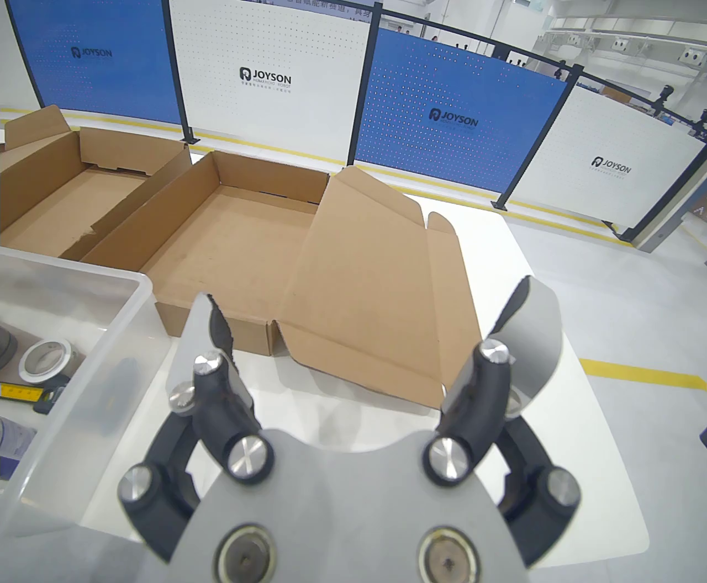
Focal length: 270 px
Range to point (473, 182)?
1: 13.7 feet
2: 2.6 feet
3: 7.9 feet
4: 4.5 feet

3: 7.9 feet

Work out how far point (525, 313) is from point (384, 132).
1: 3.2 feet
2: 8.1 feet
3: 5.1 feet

2: 8.1 feet

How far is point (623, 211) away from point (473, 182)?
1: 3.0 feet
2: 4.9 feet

2: 4.9 feet

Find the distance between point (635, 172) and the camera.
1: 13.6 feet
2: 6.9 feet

2: 6.9 feet

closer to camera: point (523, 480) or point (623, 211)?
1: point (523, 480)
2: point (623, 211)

1: point (523, 480)

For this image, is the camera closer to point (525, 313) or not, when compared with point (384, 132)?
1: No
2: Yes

2: Yes

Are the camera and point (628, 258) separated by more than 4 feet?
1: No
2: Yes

2: Yes

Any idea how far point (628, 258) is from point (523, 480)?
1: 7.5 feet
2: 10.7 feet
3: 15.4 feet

2: 10.7 feet

